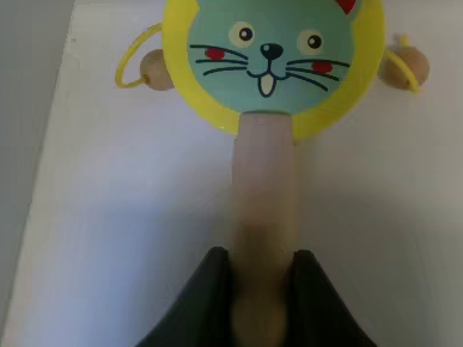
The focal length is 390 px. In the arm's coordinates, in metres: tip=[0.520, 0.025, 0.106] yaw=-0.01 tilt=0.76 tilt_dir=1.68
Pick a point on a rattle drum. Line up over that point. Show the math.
Rattle drum: pixel (268, 30)
Where the gripper would land: (261, 255)
Offset right in the image ≈ 0.002 m
Offset up in the image ≈ 0.051 m
Image right, in the arm's axes = (cos(yaw), sin(yaw)) = (cos(-0.01), sin(-0.01)) = (1.000, -0.010)
Image up, in the arm's axes = (-sin(yaw), cos(yaw)) = (0.010, 1.000)
Move = offset right × image right + offset up × image up = 0.002 × (1.000, -0.010) + 0.051 × (0.010, 1.000) = (0.003, 0.051) m
Goal = tip + move = (0.520, 0.025) + (0.003, 0.051) = (0.523, 0.076) m
Length of the move = √(0.003² + 0.051²) = 0.051 m
Lined up before the move (within 0.02 m)? 0.051 ≥ 0.02, so no
